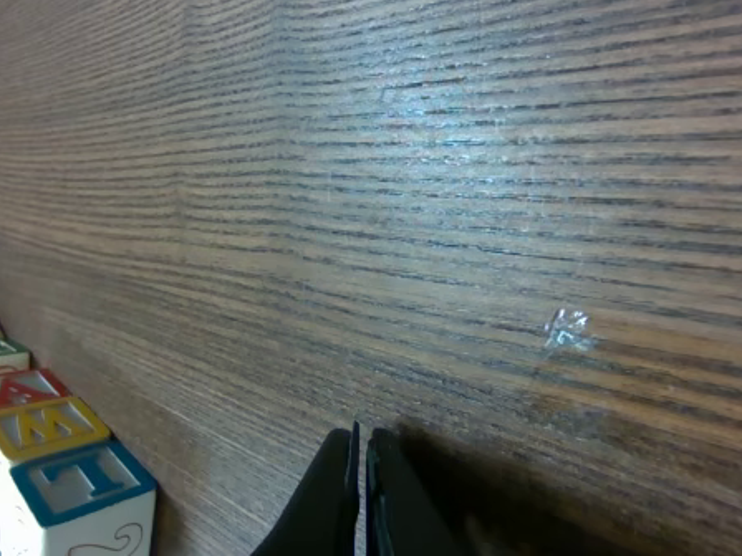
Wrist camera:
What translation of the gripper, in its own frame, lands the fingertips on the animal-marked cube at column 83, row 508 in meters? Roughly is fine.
0.07 metres left; 0.05 metres down; 0.03 metres forward
